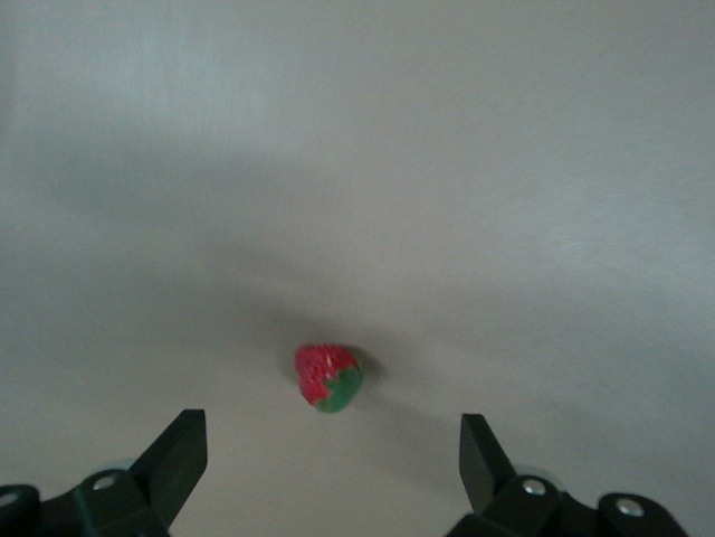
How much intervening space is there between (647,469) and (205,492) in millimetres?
235

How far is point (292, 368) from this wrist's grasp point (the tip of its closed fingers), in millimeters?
68

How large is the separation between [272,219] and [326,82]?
7.0cm

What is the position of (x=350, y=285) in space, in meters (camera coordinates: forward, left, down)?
(0.216, 0.005, 0.006)

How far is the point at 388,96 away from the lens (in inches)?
7.85

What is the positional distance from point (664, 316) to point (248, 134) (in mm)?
216

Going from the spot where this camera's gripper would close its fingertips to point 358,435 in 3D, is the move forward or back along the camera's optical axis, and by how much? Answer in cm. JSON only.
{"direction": "forward", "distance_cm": 6.4}

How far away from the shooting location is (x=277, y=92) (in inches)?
8.02

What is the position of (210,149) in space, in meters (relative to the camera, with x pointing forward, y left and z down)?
(0.211, 0.074, -0.061)

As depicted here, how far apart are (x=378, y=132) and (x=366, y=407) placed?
13.8cm

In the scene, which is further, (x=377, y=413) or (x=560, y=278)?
(x=377, y=413)

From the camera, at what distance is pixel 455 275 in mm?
210

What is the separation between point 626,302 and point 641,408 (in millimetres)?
55

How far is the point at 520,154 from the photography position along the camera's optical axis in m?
0.198

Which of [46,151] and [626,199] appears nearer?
[626,199]

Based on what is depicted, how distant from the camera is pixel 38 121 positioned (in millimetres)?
217

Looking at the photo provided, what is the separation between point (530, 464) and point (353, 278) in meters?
0.133

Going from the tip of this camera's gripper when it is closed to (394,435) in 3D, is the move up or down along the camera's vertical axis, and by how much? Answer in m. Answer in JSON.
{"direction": "down", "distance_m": 0.023}

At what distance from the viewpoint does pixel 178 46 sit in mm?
205

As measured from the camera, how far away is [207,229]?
218 millimetres

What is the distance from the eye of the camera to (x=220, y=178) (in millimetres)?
213

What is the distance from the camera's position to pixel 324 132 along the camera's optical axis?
0.205m

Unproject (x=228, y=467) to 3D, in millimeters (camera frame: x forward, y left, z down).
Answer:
(238, 73, 107)

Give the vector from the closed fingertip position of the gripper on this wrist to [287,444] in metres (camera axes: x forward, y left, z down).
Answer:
(0.069, 0.029, 0.030)
